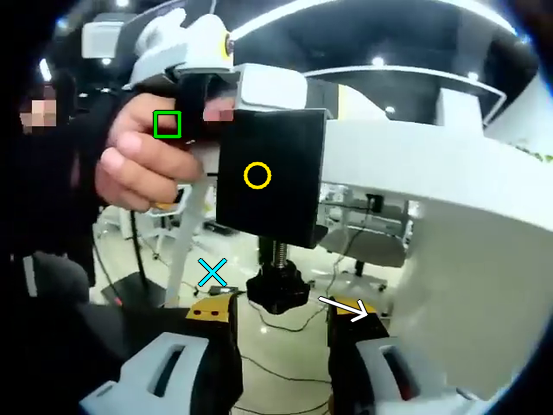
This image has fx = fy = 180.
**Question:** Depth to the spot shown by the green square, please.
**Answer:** 8.1 cm

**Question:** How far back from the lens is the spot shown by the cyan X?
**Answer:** 119.8 cm

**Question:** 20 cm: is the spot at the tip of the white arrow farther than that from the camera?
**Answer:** no

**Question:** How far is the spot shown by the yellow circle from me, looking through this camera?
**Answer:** 7.6 cm

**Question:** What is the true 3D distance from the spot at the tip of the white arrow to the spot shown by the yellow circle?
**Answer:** 8.4 cm

